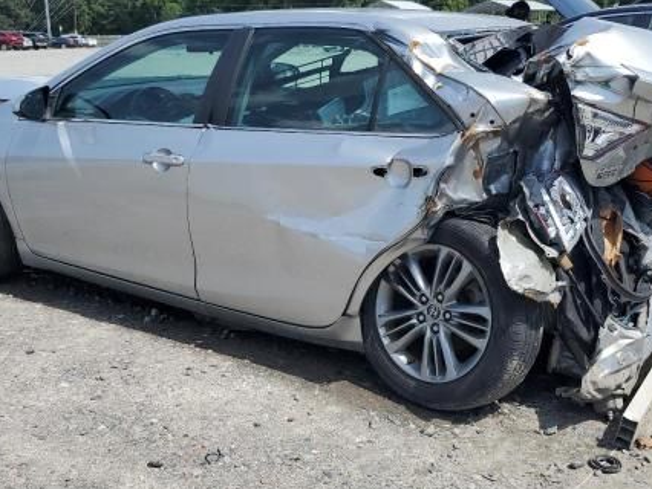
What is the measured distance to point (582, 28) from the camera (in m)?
3.73

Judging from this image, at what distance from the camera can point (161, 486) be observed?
3.29 m

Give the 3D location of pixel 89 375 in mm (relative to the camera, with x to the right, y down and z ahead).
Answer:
(-1128, 623, 4240)

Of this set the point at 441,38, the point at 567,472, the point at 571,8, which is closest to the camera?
the point at 567,472

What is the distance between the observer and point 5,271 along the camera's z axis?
546 centimetres

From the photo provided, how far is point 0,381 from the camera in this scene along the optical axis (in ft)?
13.8

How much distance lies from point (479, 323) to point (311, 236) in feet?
2.74

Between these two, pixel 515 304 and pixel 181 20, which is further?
pixel 181 20

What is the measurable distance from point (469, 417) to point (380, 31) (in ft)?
5.71

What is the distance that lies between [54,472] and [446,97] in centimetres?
216

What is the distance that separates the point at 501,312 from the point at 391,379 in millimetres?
612

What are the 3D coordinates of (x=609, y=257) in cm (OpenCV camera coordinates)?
(119, 5, 371)

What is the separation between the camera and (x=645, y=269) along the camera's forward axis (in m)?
3.77

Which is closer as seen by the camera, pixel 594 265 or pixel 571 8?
pixel 594 265

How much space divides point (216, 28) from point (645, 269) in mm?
2379

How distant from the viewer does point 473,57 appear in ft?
13.1

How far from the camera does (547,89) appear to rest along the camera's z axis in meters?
3.78

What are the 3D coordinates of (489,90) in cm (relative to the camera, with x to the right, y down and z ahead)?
(68, -64, 366)

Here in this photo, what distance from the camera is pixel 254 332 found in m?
4.76

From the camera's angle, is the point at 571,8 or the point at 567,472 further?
the point at 571,8

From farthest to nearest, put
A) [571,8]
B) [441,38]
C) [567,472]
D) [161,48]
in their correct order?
[571,8]
[161,48]
[441,38]
[567,472]

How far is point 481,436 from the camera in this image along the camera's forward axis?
3.61m

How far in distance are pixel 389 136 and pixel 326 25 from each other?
2.42 ft
